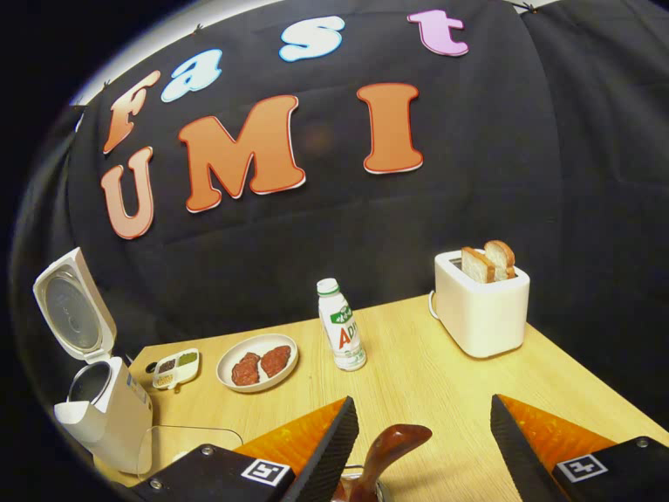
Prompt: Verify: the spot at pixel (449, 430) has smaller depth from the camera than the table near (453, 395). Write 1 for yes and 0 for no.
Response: 1

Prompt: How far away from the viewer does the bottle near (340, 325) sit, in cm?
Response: From the viewpoint of this photo, the bottle near (340, 325) is 47.3 centimeters away.

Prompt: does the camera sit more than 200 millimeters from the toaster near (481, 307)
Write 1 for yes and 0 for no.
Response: 1

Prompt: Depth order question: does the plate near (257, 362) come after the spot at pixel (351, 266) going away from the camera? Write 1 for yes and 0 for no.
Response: 0

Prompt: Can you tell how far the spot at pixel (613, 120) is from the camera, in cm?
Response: From the lens, the spot at pixel (613, 120) is about 40.9 centimeters away.

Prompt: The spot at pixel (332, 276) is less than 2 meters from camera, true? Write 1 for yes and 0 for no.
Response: 1

